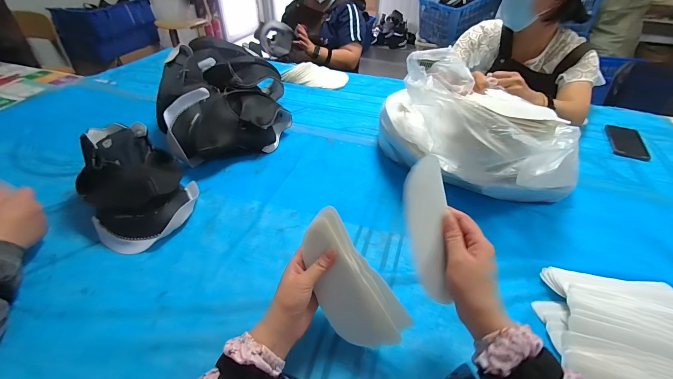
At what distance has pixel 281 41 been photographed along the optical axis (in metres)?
1.537

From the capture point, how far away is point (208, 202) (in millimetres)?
606

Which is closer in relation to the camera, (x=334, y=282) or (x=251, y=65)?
(x=334, y=282)

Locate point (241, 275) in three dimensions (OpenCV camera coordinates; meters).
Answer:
(-0.154, 0.139, 0.487)

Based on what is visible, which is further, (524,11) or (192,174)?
(524,11)

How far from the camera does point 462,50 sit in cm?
99.3

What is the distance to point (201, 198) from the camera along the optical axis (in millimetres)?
613

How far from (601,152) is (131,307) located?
3.513 ft

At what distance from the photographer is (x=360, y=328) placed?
0.386m

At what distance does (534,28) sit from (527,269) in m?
0.807

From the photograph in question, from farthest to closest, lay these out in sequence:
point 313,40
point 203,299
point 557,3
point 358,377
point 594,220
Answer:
1. point 313,40
2. point 557,3
3. point 594,220
4. point 203,299
5. point 358,377

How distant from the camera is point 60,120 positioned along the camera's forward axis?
88.1 cm

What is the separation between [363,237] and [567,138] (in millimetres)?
395

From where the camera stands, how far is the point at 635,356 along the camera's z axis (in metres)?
0.369

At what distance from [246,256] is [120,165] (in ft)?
0.982

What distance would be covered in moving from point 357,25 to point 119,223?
1400mm

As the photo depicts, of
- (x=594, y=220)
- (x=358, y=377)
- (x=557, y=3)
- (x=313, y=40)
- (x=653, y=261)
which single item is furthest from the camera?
(x=313, y=40)

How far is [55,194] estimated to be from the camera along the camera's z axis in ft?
2.151

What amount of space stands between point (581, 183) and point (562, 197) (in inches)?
4.57

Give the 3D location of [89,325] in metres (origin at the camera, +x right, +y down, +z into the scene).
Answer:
(-0.350, 0.193, 0.425)

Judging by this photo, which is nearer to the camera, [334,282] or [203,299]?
[334,282]

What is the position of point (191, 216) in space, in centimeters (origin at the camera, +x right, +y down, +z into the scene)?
(-27.7, 5.2, 57.1)

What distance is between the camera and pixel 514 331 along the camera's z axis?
11.32 inches
